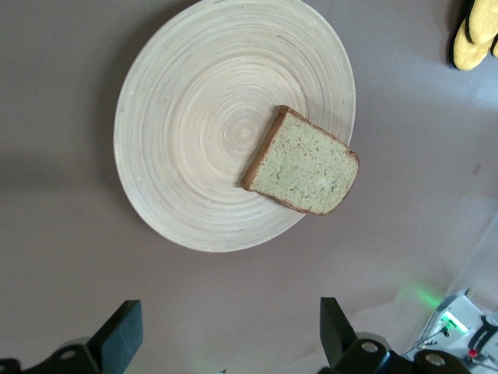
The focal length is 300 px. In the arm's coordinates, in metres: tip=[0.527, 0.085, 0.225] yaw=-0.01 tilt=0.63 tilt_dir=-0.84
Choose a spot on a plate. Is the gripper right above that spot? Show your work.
Plate: at (206, 86)
Where the gripper would land: (156, 162)
Offset right in the image ≈ 0.068 m
Offset up in the image ≈ 0.069 m
Image right, in the arm's axes = (cos(yaw), sin(yaw)) = (cos(-0.01), sin(-0.01)) = (1.000, -0.010)
Image up, in the arm's axes = (-sin(yaw), cos(yaw)) = (0.010, 1.000)
Move = offset right × image right + offset up × image up = 0.068 × (1.000, -0.010) + 0.069 × (0.010, 1.000) = (0.069, 0.068) m
Goal = tip + move = (0.527, 0.085) + (0.069, 0.068) = (0.596, 0.153) m
Length of the move = √(0.069² + 0.068²) = 0.097 m
Lined up (within 0.02 m)? 0.097 ≥ 0.02, so no
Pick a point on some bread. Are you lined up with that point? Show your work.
Bread: at (303, 167)
Where the gripper would land: (156, 162)
Offset right in the image ≈ 0.182 m
Offset up in the image ≈ -0.043 m
Image right, in the arm's axes = (cos(yaw), sin(yaw)) = (cos(-0.01), sin(-0.01)) = (1.000, -0.010)
Image up, in the arm's axes = (-sin(yaw), cos(yaw)) = (0.010, 1.000)
Move = offset right × image right + offset up × image up = 0.182 × (1.000, -0.010) + (-0.043) × (0.010, 1.000) = (0.182, -0.045) m
Goal = tip + move = (0.527, 0.085) + (0.182, -0.045) = (0.709, 0.040) m
Length of the move = √(0.182² + (-0.045)²) = 0.187 m
Lined up (within 0.02 m)? 0.187 ≥ 0.02, so no
